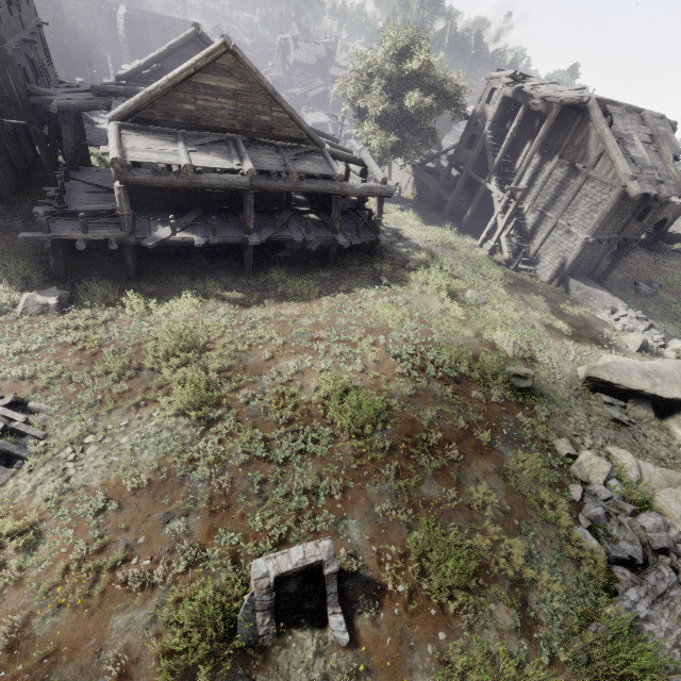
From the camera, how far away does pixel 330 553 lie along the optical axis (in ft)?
18.2

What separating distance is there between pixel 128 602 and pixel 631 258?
43.0 meters

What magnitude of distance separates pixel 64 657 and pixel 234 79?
17.0m

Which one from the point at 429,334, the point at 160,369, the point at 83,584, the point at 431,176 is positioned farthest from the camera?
the point at 431,176

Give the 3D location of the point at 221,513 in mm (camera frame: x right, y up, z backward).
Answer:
(-2438, -3553, -6996)

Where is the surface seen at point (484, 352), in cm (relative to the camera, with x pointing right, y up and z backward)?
(525, -45, -1239)

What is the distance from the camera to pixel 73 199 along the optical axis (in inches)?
559

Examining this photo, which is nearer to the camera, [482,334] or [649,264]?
[482,334]

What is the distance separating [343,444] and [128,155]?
1224 cm

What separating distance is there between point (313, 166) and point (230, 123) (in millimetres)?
3757

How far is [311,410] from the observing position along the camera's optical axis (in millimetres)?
9625

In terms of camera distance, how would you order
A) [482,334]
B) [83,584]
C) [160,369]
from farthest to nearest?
[482,334] → [160,369] → [83,584]

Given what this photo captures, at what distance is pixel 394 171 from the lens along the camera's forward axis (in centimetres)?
3438

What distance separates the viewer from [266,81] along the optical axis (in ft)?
45.1

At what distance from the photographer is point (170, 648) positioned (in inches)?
203

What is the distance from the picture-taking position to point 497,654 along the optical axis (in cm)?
566

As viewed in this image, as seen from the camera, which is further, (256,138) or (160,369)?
(256,138)

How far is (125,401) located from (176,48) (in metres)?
20.3

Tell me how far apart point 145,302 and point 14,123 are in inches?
471

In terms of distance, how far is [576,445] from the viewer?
10.6 m

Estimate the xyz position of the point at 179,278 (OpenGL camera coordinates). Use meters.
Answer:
(-7.02, 2.71, -14.84)

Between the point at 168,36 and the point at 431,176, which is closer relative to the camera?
the point at 431,176

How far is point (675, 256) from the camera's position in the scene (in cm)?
3622
